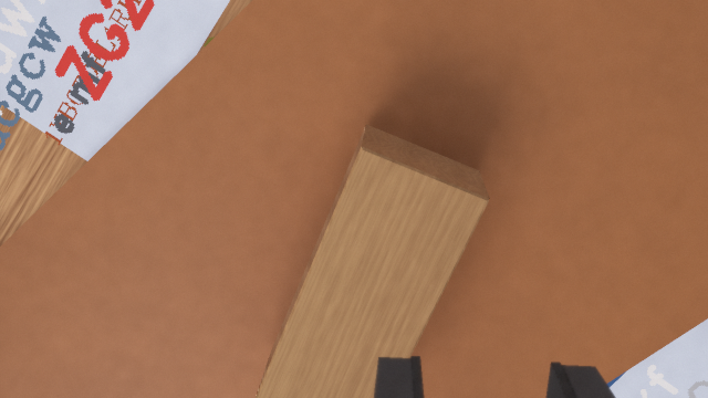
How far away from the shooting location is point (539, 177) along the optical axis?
0.908 ft

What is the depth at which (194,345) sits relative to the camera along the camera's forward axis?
31.3 centimetres

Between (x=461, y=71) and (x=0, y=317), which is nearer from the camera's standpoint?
(x=461, y=71)

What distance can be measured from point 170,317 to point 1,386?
0.095 meters

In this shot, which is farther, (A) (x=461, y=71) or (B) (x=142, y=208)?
(B) (x=142, y=208)

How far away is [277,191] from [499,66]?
0.103 meters

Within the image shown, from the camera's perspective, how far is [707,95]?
262mm

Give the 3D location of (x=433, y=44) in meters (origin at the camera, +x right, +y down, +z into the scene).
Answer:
(0.031, -0.060, 0.262)

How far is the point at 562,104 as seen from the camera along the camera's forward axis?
26.7cm

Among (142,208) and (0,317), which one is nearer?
(142,208)

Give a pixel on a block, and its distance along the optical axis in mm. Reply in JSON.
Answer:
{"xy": [374, 269], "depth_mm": 254}

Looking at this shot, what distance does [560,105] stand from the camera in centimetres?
26.7

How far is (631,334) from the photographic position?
0.297 meters

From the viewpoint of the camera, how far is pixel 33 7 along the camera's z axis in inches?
10.62

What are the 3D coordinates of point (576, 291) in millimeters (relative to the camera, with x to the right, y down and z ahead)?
(96, 40, 292)

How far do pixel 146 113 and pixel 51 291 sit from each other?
3.85 inches

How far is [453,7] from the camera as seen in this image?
0.257m

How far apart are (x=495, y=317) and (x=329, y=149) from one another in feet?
0.342
